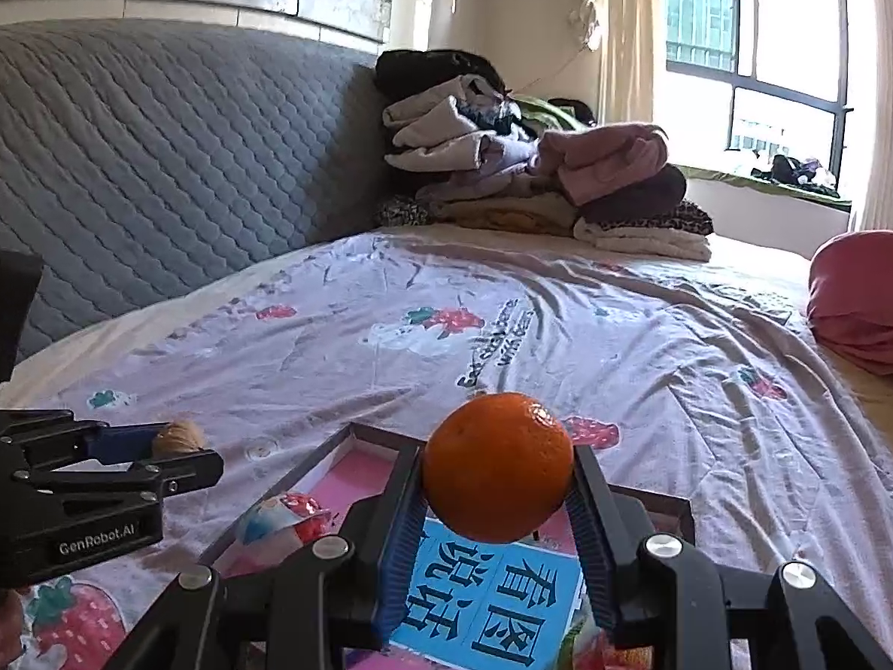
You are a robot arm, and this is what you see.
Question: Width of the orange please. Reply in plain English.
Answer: The orange: about 3.5 centimeters.

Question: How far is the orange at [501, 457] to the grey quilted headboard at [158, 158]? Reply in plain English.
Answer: The distance is about 91.8 centimeters.

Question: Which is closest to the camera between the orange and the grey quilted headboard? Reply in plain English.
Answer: That's the orange.

